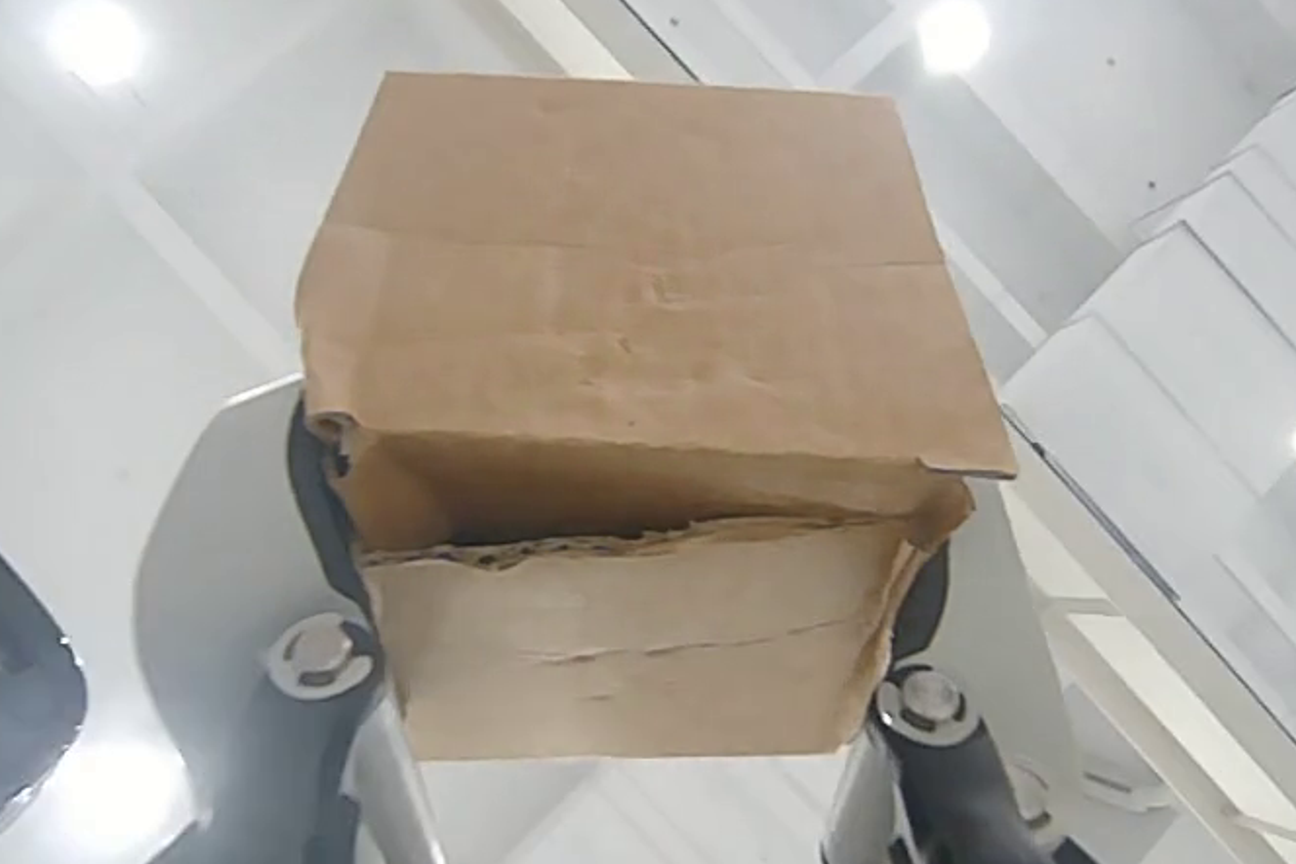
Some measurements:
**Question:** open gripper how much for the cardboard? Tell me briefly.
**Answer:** Approximately 3.0 inches.

